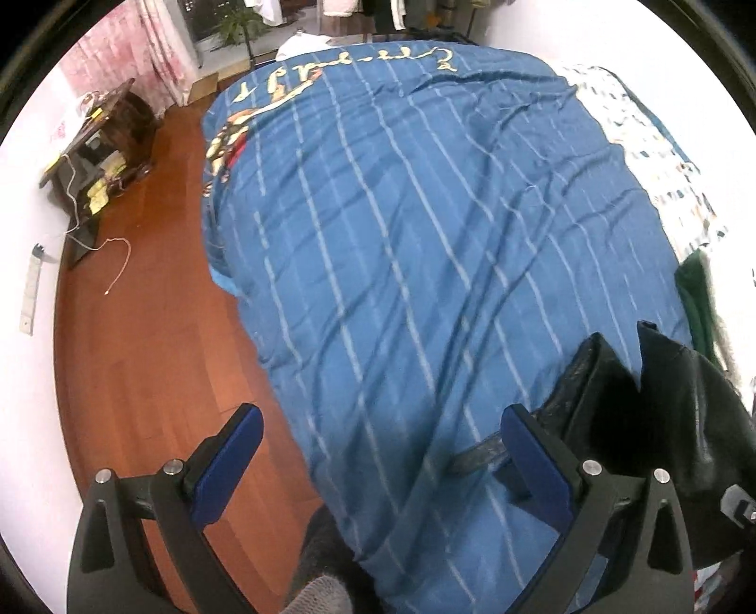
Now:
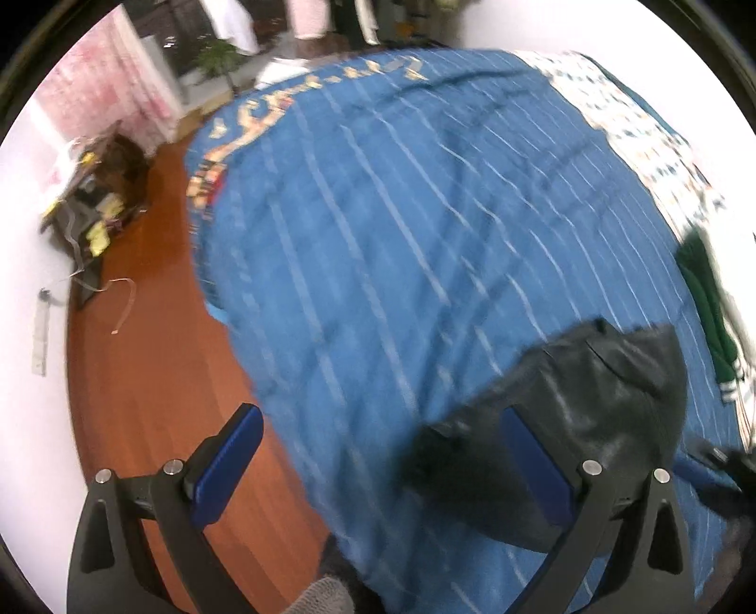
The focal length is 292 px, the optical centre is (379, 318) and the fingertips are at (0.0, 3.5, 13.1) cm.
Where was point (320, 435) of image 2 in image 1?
[334, 409]
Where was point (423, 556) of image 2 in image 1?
[426, 537]
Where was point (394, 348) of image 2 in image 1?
[415, 327]
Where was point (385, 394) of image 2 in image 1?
[405, 372]
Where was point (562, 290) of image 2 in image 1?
[573, 292]
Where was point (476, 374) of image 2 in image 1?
[490, 361]
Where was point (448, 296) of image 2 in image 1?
[471, 284]
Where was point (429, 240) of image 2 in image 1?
[454, 227]
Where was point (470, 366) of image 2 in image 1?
[486, 353]
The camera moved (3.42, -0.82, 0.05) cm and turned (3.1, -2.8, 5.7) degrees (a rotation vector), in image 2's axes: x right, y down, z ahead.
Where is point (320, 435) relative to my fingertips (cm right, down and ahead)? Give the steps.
Same point in image 1: (334, 409)
Lens distortion: too large to triangulate
Depth ≈ 24.8 cm
Right of the camera ≈ -5.5 cm
Down from the camera ≈ 10.7 cm
Offset = (right, down, depth) − fingertips = (-5.5, 10.7, 24.8) − (0.0, 3.5, 13.1) = (-5.5, 7.2, 11.7) cm
Is that point where the fingertips would close? no
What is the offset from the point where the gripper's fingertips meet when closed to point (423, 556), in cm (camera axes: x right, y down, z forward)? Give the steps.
Same point in image 1: (426, 537)
Lens distortion: too large to triangulate
Depth ≈ 19.9 cm
Right of the camera ≈ 4.0 cm
Down from the camera ≈ 21.8 cm
Offset = (right, down, depth) − fingertips = (4.0, 21.8, 19.9) − (0.0, 3.5, 13.1) = (4.0, 18.3, 6.8) cm
Is that point where the fingertips would close? no
